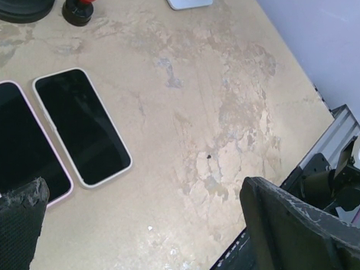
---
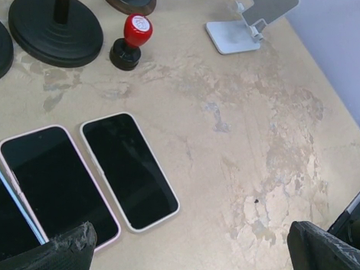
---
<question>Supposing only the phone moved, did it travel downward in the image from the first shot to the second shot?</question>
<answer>Yes</answer>
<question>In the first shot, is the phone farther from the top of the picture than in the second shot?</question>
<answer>No</answer>
